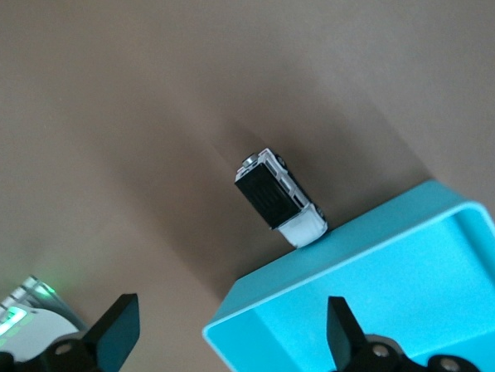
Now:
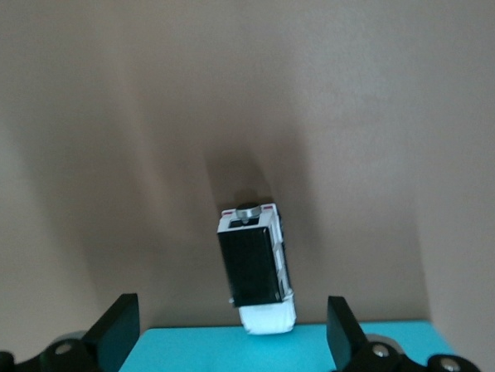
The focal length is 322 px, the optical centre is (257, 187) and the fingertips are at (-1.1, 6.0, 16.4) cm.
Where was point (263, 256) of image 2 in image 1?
[271, 184]
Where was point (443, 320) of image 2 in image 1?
[443, 174]
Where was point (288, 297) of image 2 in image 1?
[308, 207]
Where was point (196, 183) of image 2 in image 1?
[214, 162]
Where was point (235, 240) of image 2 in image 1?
[247, 182]
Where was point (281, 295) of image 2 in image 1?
[298, 206]
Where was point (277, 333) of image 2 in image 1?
[317, 238]
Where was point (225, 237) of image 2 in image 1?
[240, 183]
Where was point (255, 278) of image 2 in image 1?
[274, 202]
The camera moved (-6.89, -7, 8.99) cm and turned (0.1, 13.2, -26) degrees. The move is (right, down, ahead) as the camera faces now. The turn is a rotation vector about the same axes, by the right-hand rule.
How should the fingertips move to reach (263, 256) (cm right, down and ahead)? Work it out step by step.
Match in image 1: (271, 184)
Lens distortion: small
Corrected for the turn = (271, 184) rotated by (-0.1, -13.2, 26) degrees = (198, 174)
Disparity in y = 174 - 256 = -82 px
Pixels from centre = 174 - 187 = -13 px
Depth = (focal length * move down - pixels from centre * move ahead) / disparity = (322 * (-7) - (-13) * 8.99) / (-82) = (-2254 - (-116.87)) / (-82) = -2137.13 / (-82) = 26.1 cm
Right of the camera = (x - centre x) * depth / focal length = (263 - 257) * 26.1 / 322 = 0.5 cm
Down from the camera = (y - centre y) * depth / focal length = (256 - 187) * 26.1 / 322 = 5.6 cm
From the fingertips = (right, down, depth) - fingertips = (0.5, 5.6, 26.1) - (-1.1, 6.0, 16.4) = (1.6, -0.4, 9.7) cm
Would the fingertips close on that exact spot? no
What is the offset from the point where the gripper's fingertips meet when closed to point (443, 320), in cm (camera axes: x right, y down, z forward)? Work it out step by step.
Match in image 1: (443, 174)
Lens distortion: small
Corrected for the turn = (443, 174) rotated by (-0.1, -13.2, 26) degrees = (345, 235)
Disparity in x = 345 - 443 = -98 px
Pixels from centre = 345 - 257 = 88 px
Depth = (focal length * move right - pixels from centre * move ahead) / disparity = (322 * (-6.89) - 88 * 8.99) / (-98) = (-2218.58 - 791.12) / (-98) = -3009.7 / (-98) = 30.7 cm
Right of the camera ≈ 17.9 cm
Down from the camera ≈ 12.9 cm
From the fingertips = (right, down, depth) - fingertips = (17.9, 12.9, 30.7) - (-1.1, 6.0, 16.4) = (19.0, 6.9, 14.3) cm
Would the fingertips close on that exact spot? no
